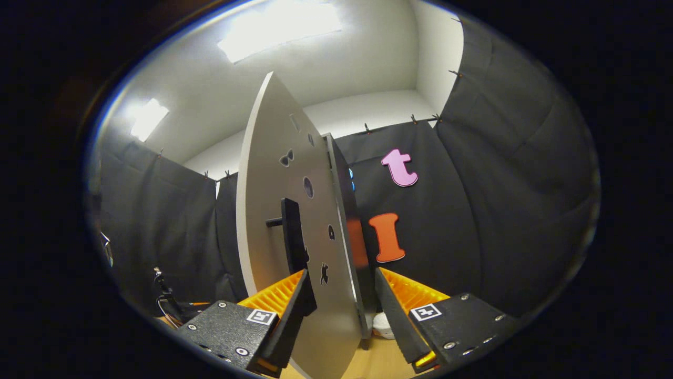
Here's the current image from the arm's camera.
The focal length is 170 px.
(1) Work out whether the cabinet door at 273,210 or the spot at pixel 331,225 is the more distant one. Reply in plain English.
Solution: The spot at pixel 331,225.
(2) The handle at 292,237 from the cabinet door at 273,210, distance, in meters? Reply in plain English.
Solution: It comes to 0.043 m.
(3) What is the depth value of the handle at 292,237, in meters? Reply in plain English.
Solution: About 0.166 m.
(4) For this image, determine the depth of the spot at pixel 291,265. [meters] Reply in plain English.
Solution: 0.147 m, roughly.
